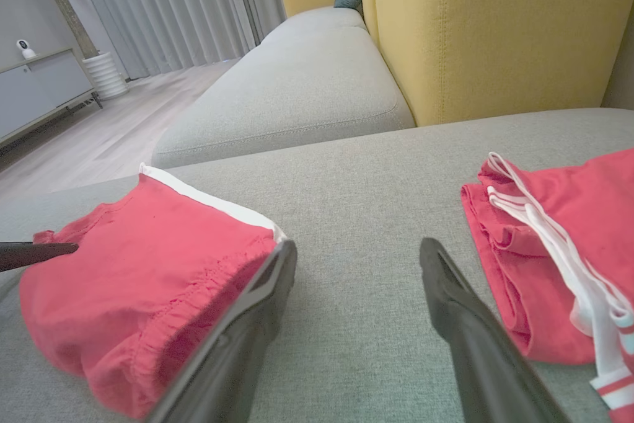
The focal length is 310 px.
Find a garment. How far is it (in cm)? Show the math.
Location: (167, 242)
Opposite edges: (57, 367), (196, 190)
Size in the image = √((196 − 57)² + (367 − 190)²) = 225 px
Physical size ≈ 17.7 cm
Depth = focal length × physical size ÷ size in the image = 310 × 17.7 ÷ 225 = 24.4 cm
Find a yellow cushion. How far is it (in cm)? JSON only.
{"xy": [500, 43], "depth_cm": 44.3}
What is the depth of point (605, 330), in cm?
14.8
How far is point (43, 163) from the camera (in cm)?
175.6
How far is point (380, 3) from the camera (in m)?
1.073
